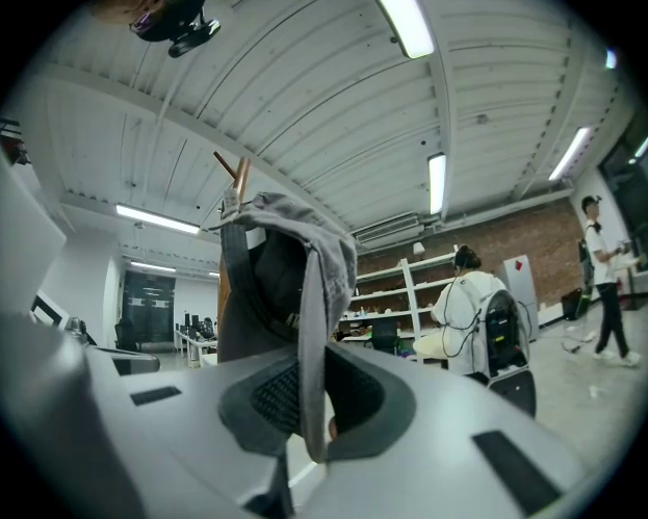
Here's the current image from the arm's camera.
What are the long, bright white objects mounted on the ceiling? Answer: Fluorescent-style light fixtures.
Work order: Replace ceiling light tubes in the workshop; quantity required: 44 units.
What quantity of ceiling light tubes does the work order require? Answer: The work order requires 44 units.
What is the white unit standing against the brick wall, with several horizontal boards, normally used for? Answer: Storing or displaying items.
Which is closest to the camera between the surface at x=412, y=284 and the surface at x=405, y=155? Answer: surface at x=405, y=155
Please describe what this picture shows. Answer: The picture shows a wide-angle view of an indoor workspace with a white ribbed ceiling, a grey fabric item hanging on a wooden stand behind a grey gripper, a person with a backpack-like device near white shelves, and another person walking on the right.
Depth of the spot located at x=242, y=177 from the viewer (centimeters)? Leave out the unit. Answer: 38
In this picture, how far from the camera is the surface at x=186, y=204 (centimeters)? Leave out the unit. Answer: 183
